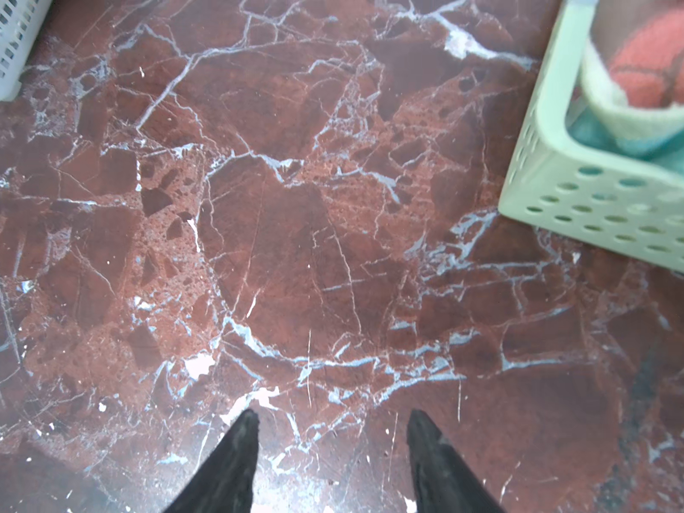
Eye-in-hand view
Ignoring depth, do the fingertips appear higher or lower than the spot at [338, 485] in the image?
higher
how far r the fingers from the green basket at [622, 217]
160 millimeters
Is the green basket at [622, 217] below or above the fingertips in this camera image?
above
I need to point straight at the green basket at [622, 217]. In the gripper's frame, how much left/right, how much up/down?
right 139 millimeters, up 43 millimeters
